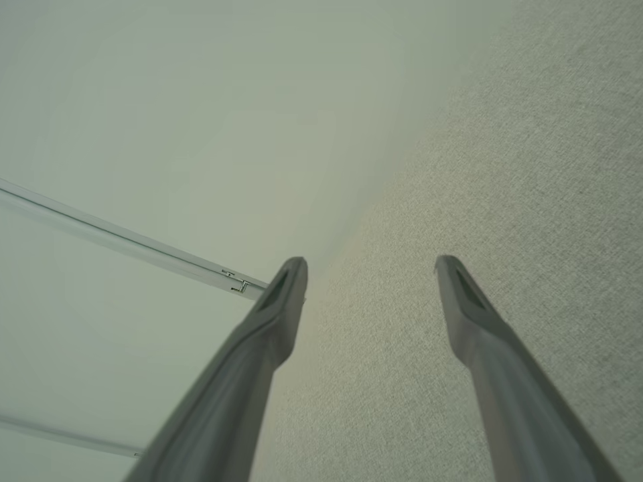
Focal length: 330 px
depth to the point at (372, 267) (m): 0.347
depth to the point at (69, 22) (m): 0.579
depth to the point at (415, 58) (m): 0.631
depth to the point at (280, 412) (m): 0.412
